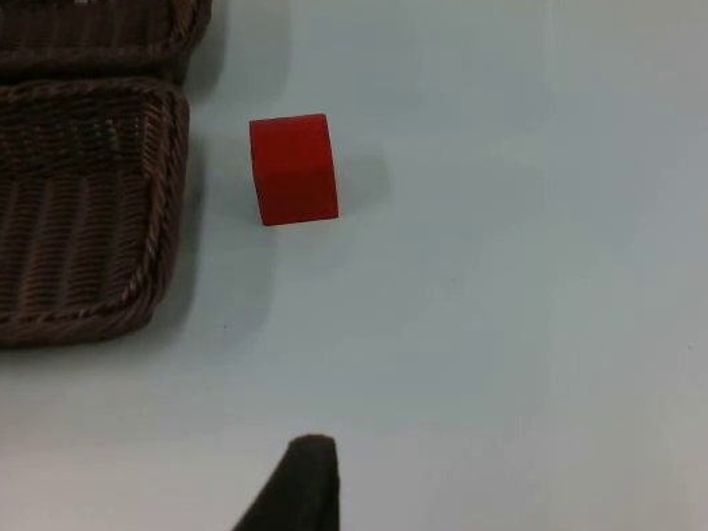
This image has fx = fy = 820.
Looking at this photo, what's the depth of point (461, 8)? 0.673 m.
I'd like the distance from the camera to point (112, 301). 0.420 m.
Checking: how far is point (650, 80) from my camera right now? 0.602 m.
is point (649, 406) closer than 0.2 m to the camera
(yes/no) No.
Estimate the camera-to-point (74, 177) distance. 0.545 m.
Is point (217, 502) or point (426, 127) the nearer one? Point (217, 502).
